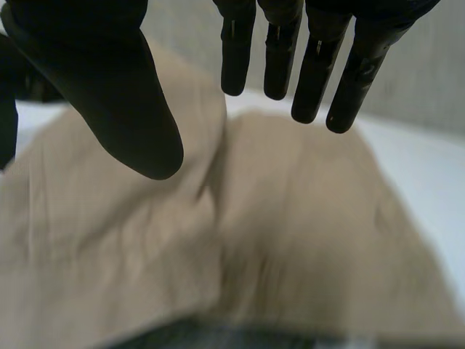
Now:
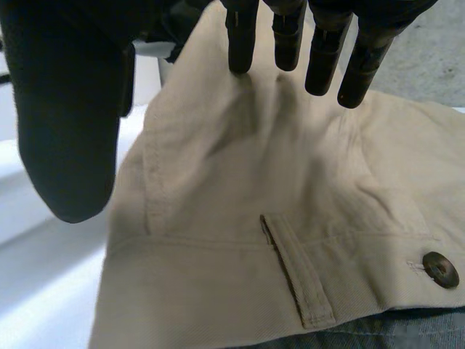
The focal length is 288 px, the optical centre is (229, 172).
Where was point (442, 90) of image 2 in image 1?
[381, 105]
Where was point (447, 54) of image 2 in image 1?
[390, 72]
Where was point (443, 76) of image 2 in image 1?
[383, 92]
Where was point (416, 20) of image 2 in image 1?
hidden
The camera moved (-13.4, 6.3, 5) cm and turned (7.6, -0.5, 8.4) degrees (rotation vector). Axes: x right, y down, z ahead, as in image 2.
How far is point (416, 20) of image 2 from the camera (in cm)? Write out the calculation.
In image 1: hidden, so can't triangulate
Depth: about 60.8 cm
